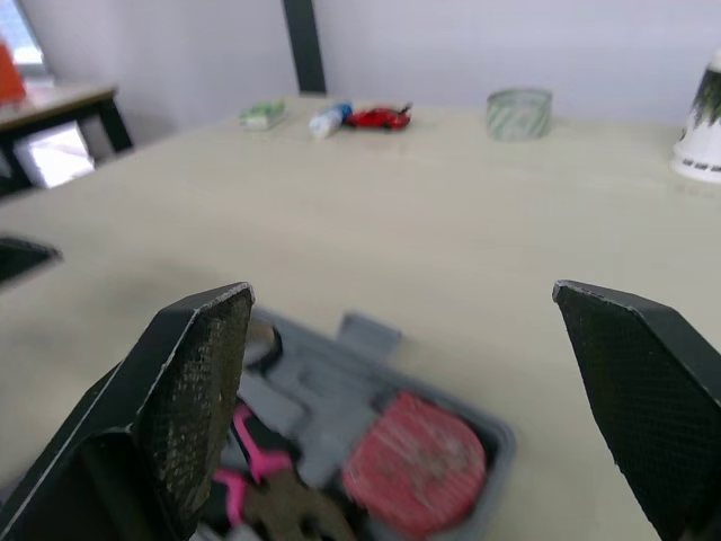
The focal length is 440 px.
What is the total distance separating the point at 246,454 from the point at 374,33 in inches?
30.69

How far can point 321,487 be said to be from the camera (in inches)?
7.57

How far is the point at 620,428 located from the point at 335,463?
0.496 ft

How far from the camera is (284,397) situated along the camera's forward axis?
238 millimetres

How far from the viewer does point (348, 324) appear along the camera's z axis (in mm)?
279

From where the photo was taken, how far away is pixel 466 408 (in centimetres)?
21.8

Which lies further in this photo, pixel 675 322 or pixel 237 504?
pixel 237 504

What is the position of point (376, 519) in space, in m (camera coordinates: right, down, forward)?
(0.007, 0.103, 0.182)

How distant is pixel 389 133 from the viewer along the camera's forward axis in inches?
24.49

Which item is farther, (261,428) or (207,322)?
(261,428)

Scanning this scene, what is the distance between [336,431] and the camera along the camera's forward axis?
219 mm

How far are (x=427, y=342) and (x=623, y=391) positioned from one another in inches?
7.74

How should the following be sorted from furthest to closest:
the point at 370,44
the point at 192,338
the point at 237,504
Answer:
1. the point at 370,44
2. the point at 237,504
3. the point at 192,338

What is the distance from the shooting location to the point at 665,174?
0.43 meters

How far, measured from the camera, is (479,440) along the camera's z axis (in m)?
0.21

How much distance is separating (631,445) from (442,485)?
128mm

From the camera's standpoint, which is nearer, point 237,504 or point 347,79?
point 237,504

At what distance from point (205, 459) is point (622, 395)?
0.236 feet

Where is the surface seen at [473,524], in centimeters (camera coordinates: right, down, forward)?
(4.6, 10.2, 17.6)

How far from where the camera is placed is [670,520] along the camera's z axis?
0.07 meters

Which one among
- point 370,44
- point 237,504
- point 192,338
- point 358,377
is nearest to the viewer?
point 192,338

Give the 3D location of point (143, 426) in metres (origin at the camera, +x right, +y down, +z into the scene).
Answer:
(-0.028, 0.020, 0.057)

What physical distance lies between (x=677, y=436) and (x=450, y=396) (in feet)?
0.55
